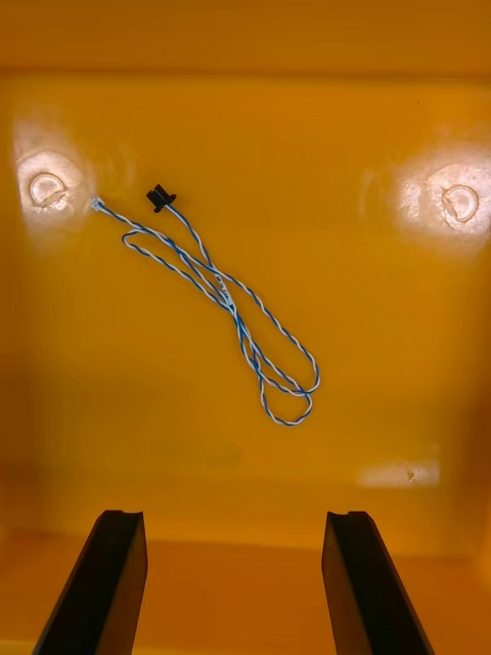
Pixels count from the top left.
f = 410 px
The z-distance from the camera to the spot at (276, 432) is twenty-three centimetres.
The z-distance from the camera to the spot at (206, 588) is twenty-three centimetres.
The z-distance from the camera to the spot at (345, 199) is twenty centimetres.
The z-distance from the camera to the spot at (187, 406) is twenty-three centimetres.
